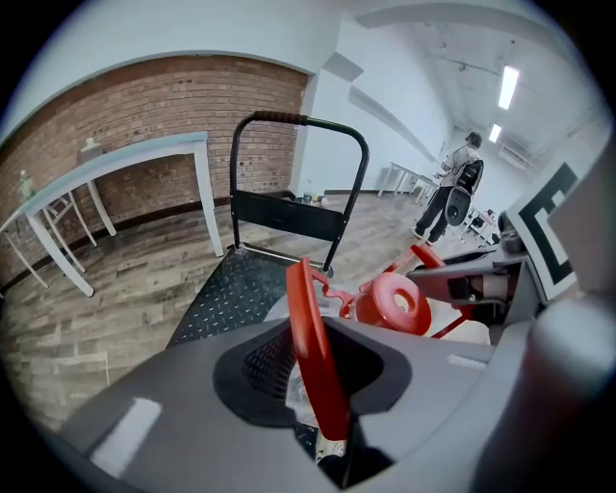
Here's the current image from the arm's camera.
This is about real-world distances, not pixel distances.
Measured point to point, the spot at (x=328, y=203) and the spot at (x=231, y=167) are one hundred fifty-three centimetres apart.
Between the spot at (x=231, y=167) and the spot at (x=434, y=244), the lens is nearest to the spot at (x=231, y=167).
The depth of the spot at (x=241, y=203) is fifty-six centimetres.
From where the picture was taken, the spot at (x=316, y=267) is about seventy-five centimetres away.
